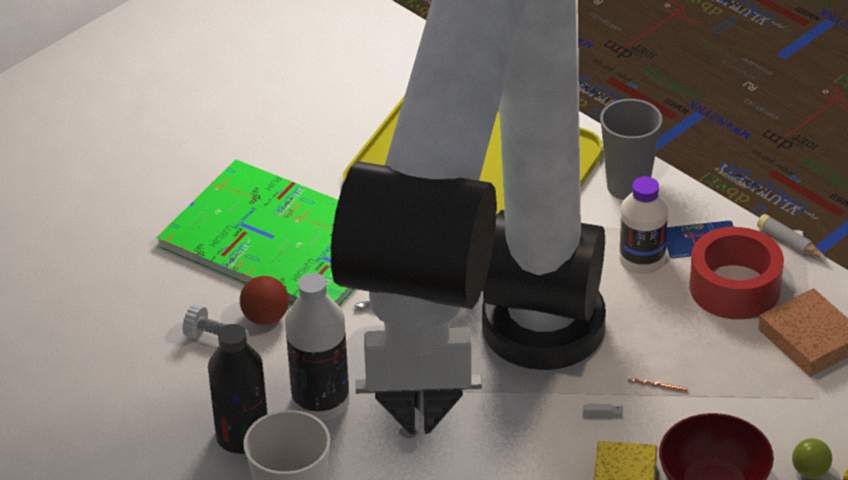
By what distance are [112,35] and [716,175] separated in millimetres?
1425

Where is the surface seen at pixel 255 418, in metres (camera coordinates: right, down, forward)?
(-0.181, 0.191, 2.616)

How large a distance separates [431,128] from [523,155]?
485 mm

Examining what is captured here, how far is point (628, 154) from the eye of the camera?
2.88 meters

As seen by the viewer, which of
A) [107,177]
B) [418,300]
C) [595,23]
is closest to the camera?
[418,300]

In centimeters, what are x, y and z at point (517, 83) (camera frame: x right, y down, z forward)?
(9.3, -15.6, 243.4)

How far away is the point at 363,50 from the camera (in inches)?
124.53

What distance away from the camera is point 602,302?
275.6 cm

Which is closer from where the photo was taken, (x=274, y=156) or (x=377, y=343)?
(x=377, y=343)

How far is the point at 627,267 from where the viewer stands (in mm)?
2842

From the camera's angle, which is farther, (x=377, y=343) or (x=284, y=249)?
(x=284, y=249)

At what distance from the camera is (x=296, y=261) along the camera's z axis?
284.7cm

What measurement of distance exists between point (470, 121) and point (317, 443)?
0.61 m

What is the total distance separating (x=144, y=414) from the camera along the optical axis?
2691mm

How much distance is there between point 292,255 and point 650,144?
1.446ft

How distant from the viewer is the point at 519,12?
211.7cm

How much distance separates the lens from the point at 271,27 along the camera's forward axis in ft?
10.51

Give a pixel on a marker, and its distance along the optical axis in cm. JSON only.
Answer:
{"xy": [788, 236], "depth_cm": 285.8}
